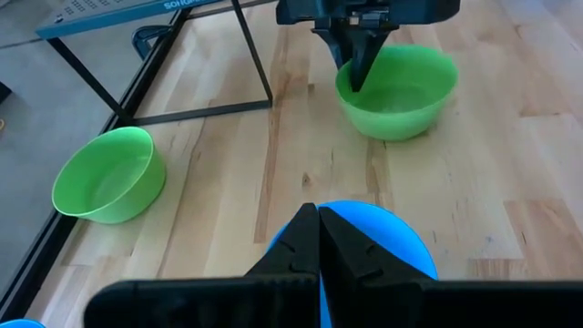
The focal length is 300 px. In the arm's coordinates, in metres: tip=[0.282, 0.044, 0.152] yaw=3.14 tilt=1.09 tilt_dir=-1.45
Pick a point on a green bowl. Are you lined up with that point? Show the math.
Green bowl: pixel (407, 96)
Where the gripper would land, going straight down: (356, 322)
Error right in the image ≈ 0.091 m
Error up in the image ≈ 0.220 m
Image right, in the arm's axes = (cos(yaw), sin(yaw)) = (cos(3.14), sin(3.14)) = (-1.000, 0.002)
Image up, in the arm's axes = (-sin(yaw), cos(yaw)) = (-0.002, -1.000)
Move = error right × image right + error up × image up = 0.091 × (-1.000, 0.002) + 0.220 × (-0.002, -1.000) = (-0.091, -0.220) m
Target = tip + move = (0.282, 0.044) + (-0.091, -0.220) = (0.191, -0.176) m
Distance to move = √((-0.091)² + (-0.220)²) = 0.238 m
Lined up (within 0.02 m)? 0.238 ≥ 0.02, so no
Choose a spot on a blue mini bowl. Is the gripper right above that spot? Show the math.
Blue mini bowl: pixel (373, 220)
Where the gripper would land, going straight down: (356, 322)
Error right in the image ≈ 0.025 m
Error up in the image ≈ 0.056 m
Image right, in the arm's axes = (cos(yaw), sin(yaw)) = (cos(3.14), sin(3.14)) = (-1.000, 0.002)
Image up, in the arm's axes = (-sin(yaw), cos(yaw)) = (-0.002, -1.000)
Move = error right × image right + error up × image up = 0.025 × (-1.000, 0.002) + 0.056 × (-0.002, -1.000) = (-0.025, -0.056) m
Target = tip + move = (0.282, 0.044) + (-0.025, -0.056) = (0.257, -0.012) m
Distance to move = √((-0.025)² + (-0.056)²) = 0.061 m
Lined up (within 0.02 m)? 0.061 ≥ 0.02, so no
